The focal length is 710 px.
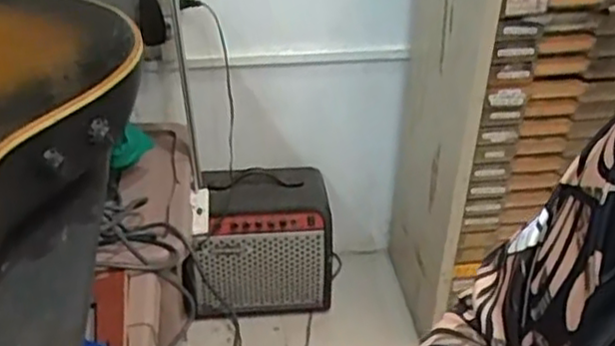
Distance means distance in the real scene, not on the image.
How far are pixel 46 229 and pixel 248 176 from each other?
94.3cm

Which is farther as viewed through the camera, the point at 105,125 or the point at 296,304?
the point at 296,304

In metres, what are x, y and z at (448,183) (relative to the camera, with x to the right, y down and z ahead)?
(0.253, 0.020, 1.275)

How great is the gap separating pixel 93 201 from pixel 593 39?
83.8 centimetres

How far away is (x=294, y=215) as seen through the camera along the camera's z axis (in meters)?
1.47

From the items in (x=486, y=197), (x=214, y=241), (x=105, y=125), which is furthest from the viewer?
(x=214, y=241)

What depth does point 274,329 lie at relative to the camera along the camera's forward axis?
4.960ft

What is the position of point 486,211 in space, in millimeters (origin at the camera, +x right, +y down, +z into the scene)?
(317, 69, 1261)

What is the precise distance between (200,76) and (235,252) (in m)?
0.36

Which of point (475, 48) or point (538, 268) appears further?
point (475, 48)

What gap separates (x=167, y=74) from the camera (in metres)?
1.37

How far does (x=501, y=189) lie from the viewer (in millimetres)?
1238

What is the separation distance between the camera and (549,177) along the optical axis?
124.3 centimetres

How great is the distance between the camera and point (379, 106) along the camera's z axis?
1.56 meters

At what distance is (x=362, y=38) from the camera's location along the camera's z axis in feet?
4.80

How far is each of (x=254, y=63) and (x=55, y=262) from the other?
89.2 centimetres

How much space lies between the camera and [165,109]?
1.42m

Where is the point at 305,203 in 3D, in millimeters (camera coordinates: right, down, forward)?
(-5, 66, 1503)

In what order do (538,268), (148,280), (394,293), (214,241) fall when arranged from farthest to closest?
(394,293) > (214,241) > (148,280) > (538,268)

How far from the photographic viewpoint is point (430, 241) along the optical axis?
4.642 feet

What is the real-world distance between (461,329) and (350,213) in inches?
48.48

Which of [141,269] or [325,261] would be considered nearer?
[141,269]

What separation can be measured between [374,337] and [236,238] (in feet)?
1.19
